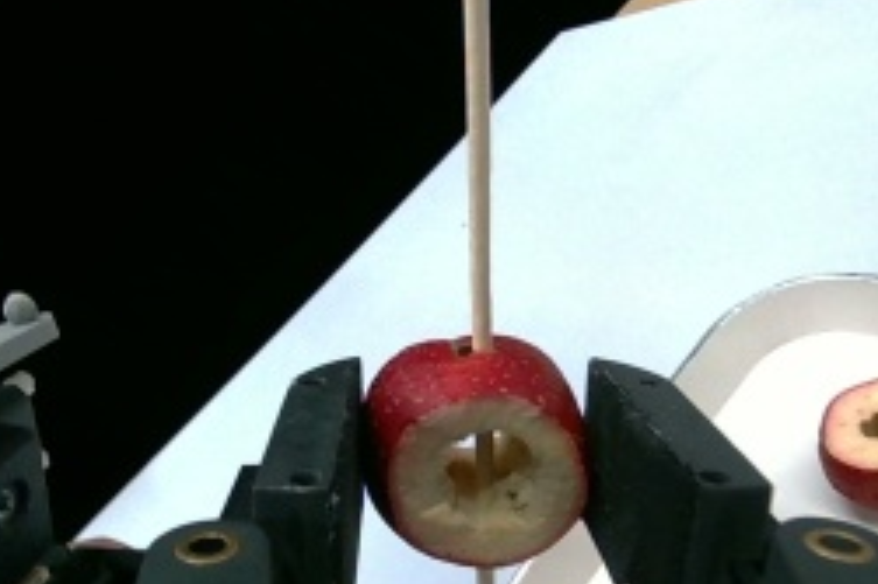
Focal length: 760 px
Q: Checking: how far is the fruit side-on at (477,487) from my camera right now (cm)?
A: 8.4 cm
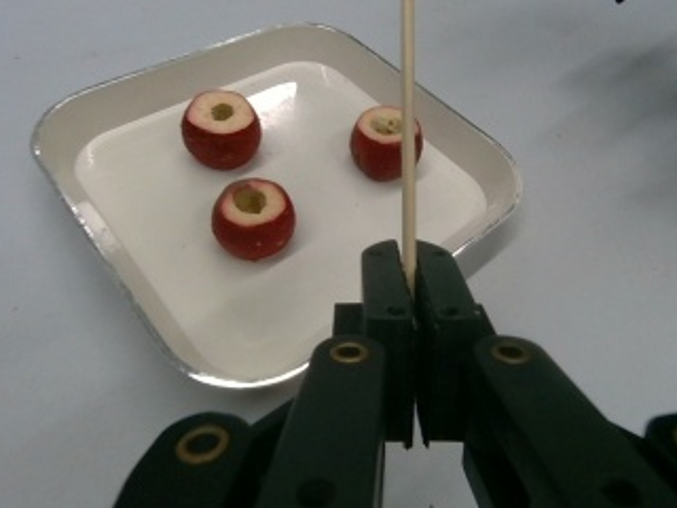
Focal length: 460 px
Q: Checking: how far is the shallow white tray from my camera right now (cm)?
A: 15.5 cm
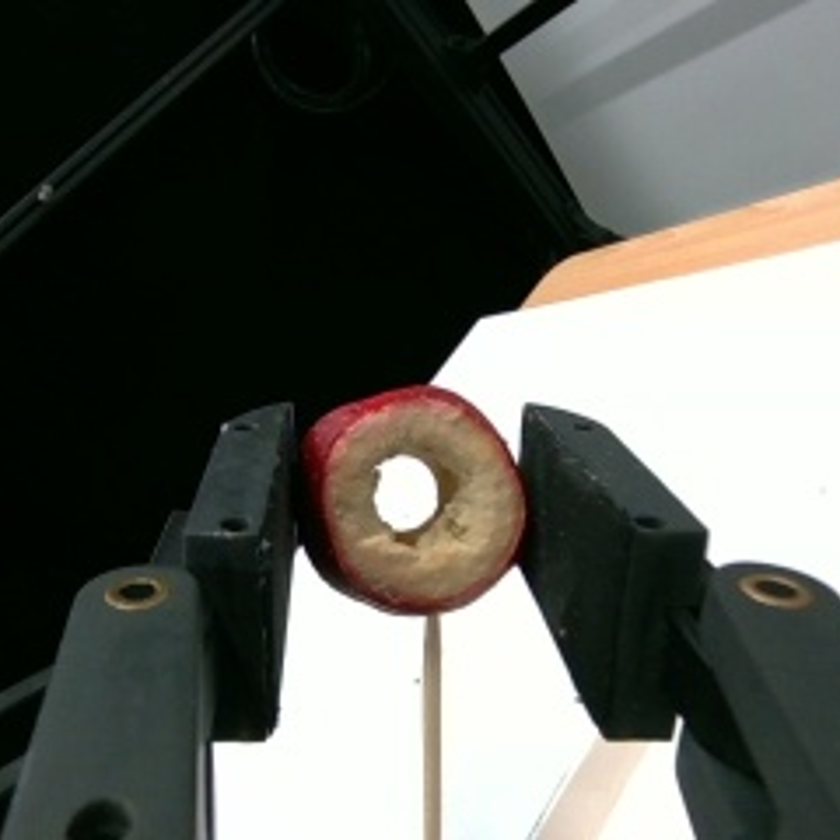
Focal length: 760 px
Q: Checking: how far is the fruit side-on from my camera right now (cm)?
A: 8.1 cm
